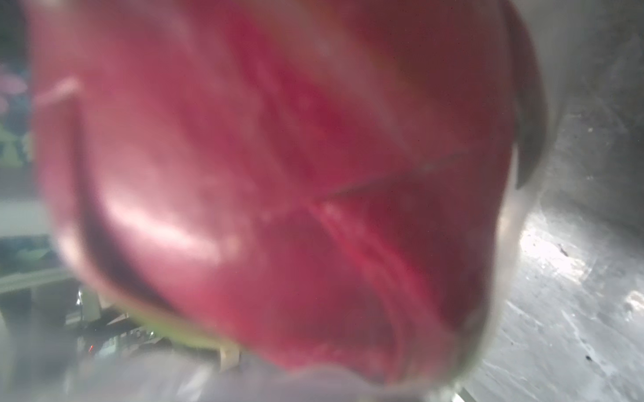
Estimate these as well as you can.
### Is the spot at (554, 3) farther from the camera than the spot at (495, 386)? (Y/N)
N.

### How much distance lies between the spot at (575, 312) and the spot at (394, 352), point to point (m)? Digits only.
0.111

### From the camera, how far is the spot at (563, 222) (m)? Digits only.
0.130

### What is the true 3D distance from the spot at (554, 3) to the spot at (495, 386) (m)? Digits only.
0.201

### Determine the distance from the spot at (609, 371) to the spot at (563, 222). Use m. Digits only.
0.067

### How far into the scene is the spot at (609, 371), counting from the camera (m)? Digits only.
0.119

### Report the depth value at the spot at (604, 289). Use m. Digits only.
0.118

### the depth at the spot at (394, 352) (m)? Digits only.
0.087

